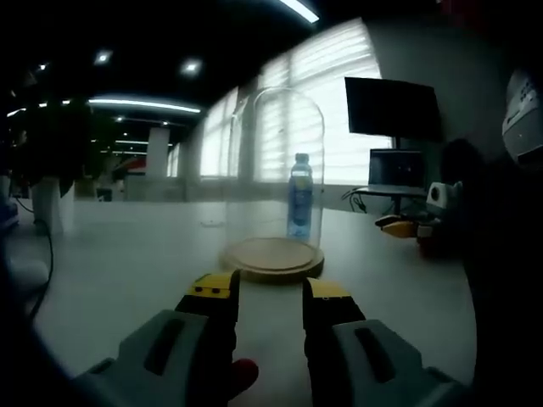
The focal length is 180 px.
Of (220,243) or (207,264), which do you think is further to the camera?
(220,243)

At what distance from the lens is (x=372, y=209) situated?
3.538 feet

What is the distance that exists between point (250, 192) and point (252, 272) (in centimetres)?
11.3

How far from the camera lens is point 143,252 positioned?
0.253 meters

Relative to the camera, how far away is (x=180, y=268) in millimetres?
227

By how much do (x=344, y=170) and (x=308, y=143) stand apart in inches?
54.52

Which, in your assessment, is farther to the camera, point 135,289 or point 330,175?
point 330,175

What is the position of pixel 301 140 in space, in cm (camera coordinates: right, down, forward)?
(3.6, -8.1, 24.4)

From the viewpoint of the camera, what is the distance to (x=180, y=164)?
5047mm

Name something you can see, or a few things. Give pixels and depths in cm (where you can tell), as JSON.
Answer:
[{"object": "bottle", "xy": [299, 199], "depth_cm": 25.6}, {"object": "cable", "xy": [51, 254]}, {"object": "dark monitor", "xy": [393, 108], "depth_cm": 78.9}, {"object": "laptop", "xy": [394, 174], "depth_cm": 91.0}, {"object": "dome", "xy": [280, 170], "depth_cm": 25.1}]

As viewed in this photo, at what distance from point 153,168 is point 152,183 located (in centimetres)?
424.4

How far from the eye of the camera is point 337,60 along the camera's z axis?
143.1 cm

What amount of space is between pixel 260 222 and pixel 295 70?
2.363 m

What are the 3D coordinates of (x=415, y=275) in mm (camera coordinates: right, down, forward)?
(211, 119, 191)

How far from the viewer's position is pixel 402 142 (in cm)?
94.3

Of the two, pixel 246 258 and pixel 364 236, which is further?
pixel 364 236

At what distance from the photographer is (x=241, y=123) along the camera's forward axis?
25.2 centimetres

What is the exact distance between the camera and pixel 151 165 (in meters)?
4.129
